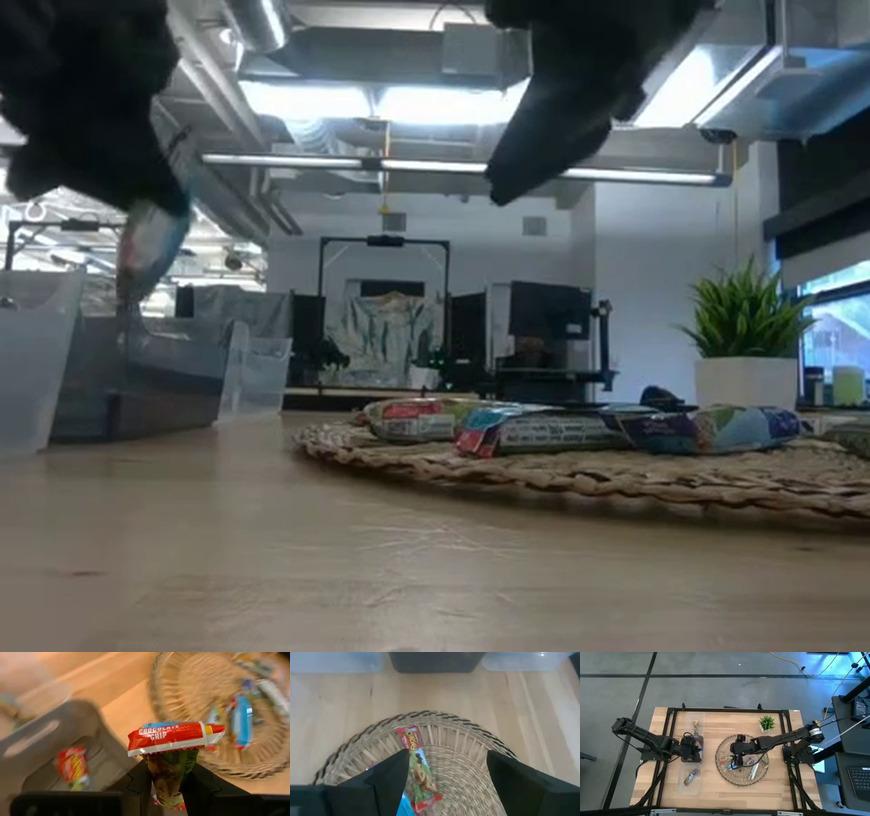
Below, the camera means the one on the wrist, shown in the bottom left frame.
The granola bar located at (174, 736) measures 1.2 cm across.
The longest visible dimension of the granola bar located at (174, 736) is 4.1 cm.
